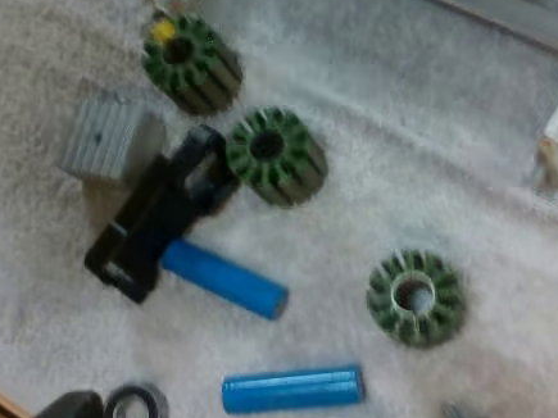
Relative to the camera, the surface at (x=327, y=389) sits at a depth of 13.6 in.
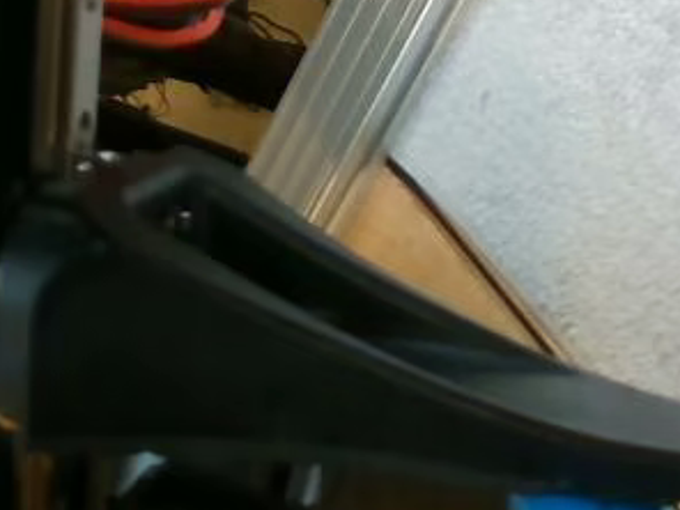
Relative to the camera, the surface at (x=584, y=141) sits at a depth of 20.1 in.
